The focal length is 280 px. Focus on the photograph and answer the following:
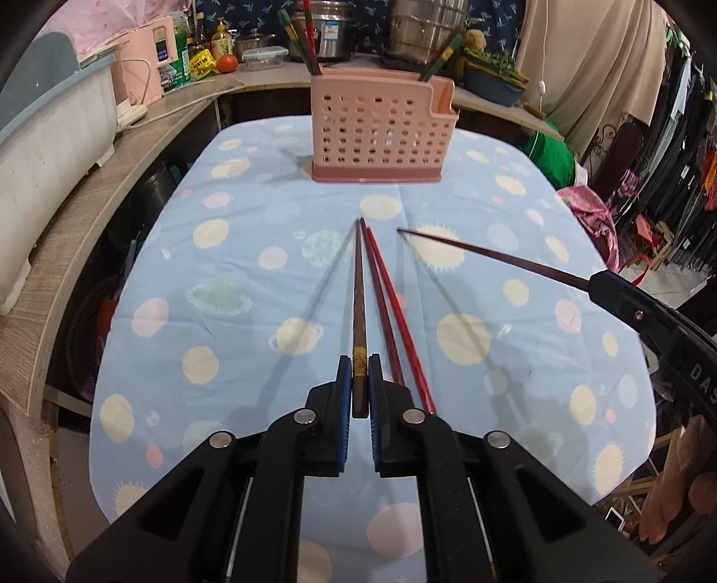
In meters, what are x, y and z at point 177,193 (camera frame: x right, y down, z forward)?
(-0.267, -0.144, 0.321)

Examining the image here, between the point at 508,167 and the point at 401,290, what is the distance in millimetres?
389

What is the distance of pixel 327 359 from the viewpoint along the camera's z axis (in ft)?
0.709

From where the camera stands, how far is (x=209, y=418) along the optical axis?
0.581 feet

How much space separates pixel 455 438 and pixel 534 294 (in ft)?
0.886

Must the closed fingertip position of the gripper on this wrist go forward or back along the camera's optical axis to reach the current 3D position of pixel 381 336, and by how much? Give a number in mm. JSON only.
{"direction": "forward", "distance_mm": 101}

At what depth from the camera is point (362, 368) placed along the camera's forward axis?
0.375 ft

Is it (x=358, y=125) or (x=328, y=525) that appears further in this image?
(x=358, y=125)

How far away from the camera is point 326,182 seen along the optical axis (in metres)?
0.345

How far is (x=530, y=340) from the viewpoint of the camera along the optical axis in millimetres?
239

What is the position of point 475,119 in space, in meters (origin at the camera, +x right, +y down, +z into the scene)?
(0.393, -0.581, 0.746)

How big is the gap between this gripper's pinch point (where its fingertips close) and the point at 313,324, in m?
0.110

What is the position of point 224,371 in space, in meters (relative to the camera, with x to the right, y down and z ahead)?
(-0.111, 0.066, 0.201)

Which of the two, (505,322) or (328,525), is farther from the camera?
(505,322)

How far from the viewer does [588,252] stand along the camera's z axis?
0.334 meters

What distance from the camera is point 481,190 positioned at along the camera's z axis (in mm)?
370

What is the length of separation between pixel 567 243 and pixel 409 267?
281 mm

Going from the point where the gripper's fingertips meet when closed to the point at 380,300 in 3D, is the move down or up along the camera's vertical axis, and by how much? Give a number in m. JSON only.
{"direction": "up", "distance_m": 0.026}

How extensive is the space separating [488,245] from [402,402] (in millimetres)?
273

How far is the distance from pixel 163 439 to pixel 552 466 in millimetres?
340

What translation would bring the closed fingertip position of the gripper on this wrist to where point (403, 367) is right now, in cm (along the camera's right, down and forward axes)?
(3.6, 2.7, 8.7)

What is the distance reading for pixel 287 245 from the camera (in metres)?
0.279

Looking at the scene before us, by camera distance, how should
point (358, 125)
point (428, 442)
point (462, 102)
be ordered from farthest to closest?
point (462, 102), point (358, 125), point (428, 442)

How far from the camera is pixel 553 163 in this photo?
2.669ft

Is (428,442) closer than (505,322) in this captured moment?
Yes

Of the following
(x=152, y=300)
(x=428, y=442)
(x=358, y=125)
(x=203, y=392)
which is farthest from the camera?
(x=358, y=125)

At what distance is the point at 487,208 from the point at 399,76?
8.60 inches
